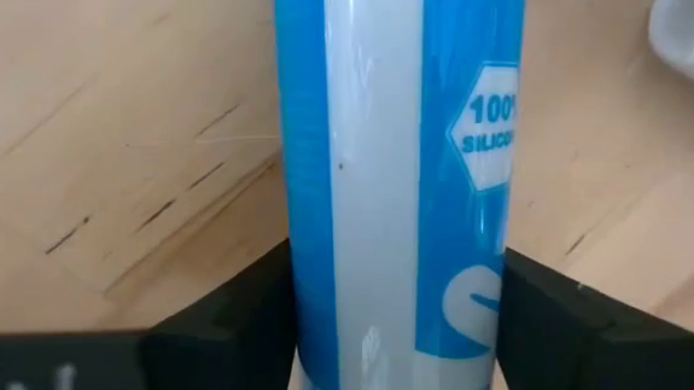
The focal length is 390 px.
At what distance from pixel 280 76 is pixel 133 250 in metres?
0.058

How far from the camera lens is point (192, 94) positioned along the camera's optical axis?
3.52 inches

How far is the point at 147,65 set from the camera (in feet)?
0.282

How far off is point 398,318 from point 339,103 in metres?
0.041

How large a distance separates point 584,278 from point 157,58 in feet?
0.454

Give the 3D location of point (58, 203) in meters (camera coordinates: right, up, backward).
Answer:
(-0.066, -0.002, -0.091)

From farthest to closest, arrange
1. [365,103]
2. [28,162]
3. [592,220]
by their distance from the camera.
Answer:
1. [592,220]
2. [28,162]
3. [365,103]

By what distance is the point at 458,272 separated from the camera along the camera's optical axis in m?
0.073

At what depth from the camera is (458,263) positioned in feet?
0.237

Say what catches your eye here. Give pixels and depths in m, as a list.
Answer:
- blue silicone tube (401, 174): 0.068 m

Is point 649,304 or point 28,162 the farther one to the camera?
point 649,304

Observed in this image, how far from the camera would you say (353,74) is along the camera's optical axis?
6.5 centimetres

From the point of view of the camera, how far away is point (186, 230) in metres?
0.098

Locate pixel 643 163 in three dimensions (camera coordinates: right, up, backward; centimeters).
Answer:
(9.2, 1.0, -11.8)

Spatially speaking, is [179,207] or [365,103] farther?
[179,207]

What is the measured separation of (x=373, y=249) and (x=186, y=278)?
56mm

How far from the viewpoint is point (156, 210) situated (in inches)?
3.74

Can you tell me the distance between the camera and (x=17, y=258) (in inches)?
3.63
